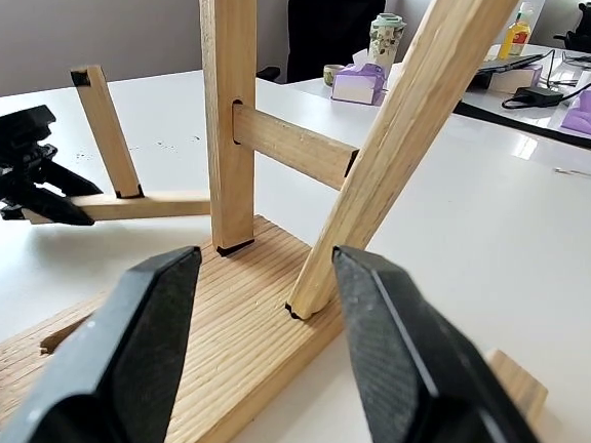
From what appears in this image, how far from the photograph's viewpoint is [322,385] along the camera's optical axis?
7.89 inches

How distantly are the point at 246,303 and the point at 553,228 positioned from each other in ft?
1.15

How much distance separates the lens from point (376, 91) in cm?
69.9

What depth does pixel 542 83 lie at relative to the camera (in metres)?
0.88

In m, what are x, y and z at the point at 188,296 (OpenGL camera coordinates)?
(-0.031, -0.022, -0.088)

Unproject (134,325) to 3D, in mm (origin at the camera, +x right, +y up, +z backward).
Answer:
(-32, -21, -60)

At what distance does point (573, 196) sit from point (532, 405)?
34.9 cm

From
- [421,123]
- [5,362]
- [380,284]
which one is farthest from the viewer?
[5,362]

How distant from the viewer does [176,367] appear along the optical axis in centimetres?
7.8

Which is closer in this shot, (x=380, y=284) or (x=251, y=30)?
(x=380, y=284)

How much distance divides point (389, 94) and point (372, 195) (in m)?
0.04

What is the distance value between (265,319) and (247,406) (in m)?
0.05

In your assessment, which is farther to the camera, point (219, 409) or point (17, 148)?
point (17, 148)

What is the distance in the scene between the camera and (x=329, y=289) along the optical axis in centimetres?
20.2

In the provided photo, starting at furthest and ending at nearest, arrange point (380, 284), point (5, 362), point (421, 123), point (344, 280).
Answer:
1. point (5, 362)
2. point (421, 123)
3. point (344, 280)
4. point (380, 284)

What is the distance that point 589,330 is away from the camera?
248mm

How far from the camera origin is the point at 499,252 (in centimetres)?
32.0

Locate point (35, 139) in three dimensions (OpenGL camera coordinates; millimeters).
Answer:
(-236, 74, -273)

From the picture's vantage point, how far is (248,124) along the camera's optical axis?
21.5cm

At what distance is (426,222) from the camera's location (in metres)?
0.35

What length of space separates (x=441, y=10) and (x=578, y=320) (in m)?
0.27

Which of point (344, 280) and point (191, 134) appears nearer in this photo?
point (344, 280)

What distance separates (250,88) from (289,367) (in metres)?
0.19
